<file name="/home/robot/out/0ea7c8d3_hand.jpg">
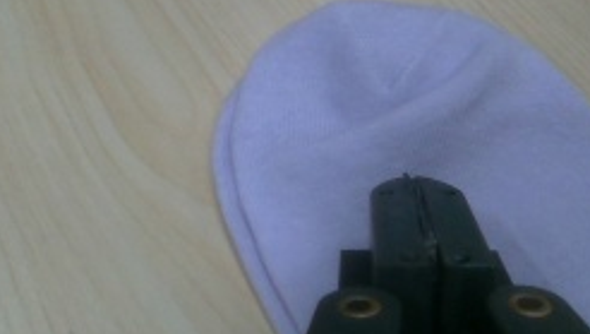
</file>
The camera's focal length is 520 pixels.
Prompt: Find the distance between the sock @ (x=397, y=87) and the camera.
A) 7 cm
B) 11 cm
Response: B)

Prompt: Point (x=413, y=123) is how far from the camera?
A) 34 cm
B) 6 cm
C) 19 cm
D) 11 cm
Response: D)

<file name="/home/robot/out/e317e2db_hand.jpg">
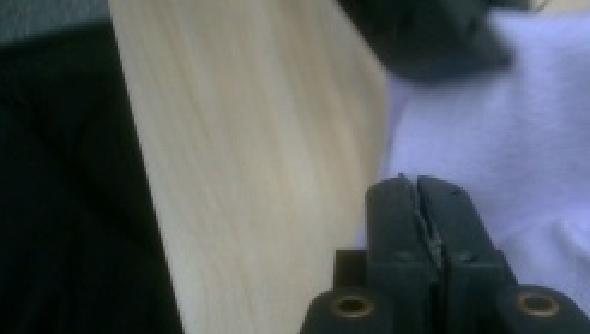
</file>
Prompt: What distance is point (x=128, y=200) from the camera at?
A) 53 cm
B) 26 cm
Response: B)

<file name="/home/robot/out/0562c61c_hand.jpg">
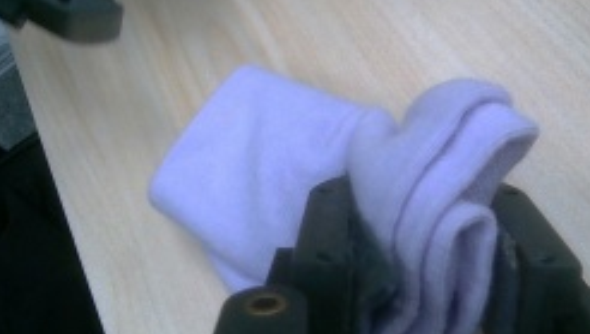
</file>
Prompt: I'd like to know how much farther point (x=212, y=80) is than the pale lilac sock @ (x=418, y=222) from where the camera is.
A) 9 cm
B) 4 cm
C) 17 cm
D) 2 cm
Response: A)

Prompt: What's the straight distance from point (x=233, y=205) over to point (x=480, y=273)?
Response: 5 cm

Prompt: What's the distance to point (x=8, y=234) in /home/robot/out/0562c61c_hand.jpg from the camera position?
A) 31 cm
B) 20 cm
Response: A)

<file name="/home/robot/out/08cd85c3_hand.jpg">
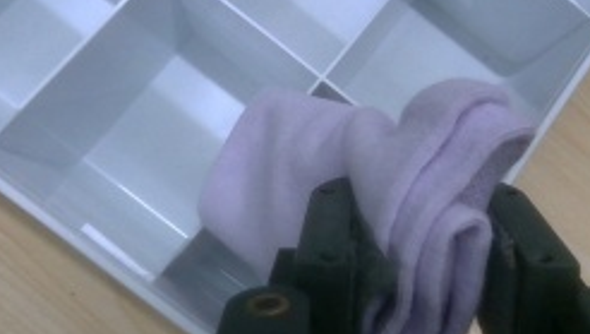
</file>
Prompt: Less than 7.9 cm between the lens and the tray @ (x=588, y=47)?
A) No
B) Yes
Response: A)

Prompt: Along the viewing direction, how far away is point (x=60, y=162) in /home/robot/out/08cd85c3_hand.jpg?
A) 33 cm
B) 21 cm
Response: B)

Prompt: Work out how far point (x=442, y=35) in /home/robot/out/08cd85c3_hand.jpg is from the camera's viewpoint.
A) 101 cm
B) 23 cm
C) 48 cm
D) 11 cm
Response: B)

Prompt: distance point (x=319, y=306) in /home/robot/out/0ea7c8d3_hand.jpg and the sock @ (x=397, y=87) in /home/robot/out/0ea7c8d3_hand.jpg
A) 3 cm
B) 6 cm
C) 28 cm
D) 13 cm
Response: B)

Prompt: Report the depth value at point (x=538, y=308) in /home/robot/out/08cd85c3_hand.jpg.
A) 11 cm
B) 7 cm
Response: B)

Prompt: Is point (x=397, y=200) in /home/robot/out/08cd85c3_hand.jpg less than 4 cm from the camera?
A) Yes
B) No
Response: B)

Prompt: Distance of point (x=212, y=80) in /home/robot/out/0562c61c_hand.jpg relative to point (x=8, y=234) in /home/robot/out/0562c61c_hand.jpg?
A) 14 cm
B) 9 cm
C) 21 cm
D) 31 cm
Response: C)

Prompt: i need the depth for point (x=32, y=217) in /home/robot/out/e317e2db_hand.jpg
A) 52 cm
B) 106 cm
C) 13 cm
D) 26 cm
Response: D)

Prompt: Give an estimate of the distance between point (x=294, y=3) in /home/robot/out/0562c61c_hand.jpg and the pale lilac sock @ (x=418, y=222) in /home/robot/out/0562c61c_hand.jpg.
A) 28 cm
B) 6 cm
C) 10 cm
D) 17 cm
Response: C)

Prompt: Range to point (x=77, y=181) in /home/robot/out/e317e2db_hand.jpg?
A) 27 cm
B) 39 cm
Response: A)

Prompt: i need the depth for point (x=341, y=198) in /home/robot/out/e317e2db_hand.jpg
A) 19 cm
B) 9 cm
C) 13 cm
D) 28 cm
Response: C)

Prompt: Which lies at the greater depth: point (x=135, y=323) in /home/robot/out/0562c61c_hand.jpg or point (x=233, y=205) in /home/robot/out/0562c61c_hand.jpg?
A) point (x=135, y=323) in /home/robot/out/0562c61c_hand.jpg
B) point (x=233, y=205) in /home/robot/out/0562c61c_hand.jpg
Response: A)

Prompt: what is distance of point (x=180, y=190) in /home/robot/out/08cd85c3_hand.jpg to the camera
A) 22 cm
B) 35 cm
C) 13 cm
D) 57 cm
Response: A)

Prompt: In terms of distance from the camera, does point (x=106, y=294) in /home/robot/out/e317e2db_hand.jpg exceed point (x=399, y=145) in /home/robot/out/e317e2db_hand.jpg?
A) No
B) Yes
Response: B)

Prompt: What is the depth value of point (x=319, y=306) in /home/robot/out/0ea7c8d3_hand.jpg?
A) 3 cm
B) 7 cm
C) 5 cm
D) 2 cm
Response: B)

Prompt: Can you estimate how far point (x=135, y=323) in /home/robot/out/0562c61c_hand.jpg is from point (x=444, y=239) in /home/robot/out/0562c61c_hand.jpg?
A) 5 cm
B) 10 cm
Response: B)

